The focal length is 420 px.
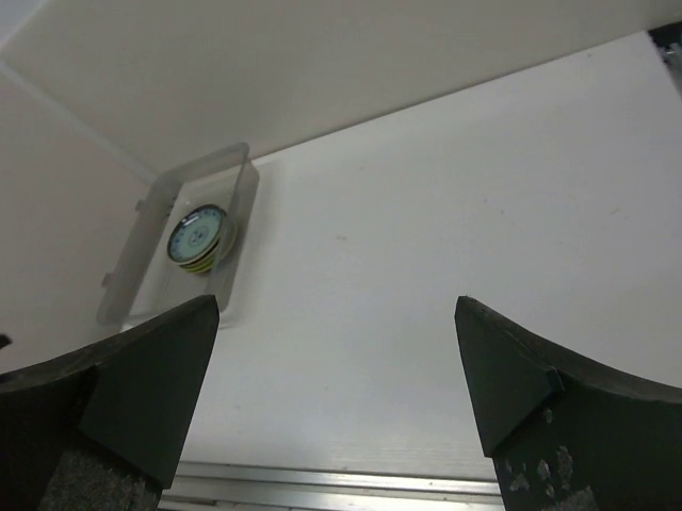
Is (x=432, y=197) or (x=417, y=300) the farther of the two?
(x=432, y=197)

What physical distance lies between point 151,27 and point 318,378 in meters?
0.72

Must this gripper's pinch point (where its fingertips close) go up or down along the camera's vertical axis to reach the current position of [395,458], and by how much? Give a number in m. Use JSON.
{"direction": "down", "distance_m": 0.241}

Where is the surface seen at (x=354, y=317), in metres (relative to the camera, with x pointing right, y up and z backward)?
(0.006, -0.104, -0.665)

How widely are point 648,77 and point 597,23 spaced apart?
13.8 cm

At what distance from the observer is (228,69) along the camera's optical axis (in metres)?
0.85

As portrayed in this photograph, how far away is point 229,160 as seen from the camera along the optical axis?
0.99m

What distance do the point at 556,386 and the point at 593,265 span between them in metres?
0.54

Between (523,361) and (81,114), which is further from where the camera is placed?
(81,114)

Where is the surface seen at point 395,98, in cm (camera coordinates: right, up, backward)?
(9.6, 32.5, -87.9)

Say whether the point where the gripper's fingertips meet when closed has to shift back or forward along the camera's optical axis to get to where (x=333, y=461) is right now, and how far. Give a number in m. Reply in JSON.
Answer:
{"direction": "forward", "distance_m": 0.410}

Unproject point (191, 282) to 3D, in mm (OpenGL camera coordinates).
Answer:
(-346, -65, -906)

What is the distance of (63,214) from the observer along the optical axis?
3.024ft

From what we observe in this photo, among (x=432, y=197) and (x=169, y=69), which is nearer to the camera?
(x=432, y=197)

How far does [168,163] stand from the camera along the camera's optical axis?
1122mm

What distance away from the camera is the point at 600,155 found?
0.62 m

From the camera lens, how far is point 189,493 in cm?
63.9

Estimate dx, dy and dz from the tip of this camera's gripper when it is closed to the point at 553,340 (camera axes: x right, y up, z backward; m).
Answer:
(0.257, -0.089, -0.364)

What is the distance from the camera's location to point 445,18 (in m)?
0.73

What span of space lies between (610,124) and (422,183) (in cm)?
30.3

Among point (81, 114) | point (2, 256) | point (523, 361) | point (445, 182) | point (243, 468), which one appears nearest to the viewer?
point (523, 361)

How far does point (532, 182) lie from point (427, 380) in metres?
0.34

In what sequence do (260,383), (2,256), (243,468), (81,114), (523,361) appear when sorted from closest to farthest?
1. (523,361)
2. (243,468)
3. (260,383)
4. (2,256)
5. (81,114)

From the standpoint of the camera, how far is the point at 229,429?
0.66 m

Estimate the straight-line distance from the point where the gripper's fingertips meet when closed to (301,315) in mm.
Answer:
582

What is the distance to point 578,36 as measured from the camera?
0.73 m

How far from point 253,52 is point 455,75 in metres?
0.40
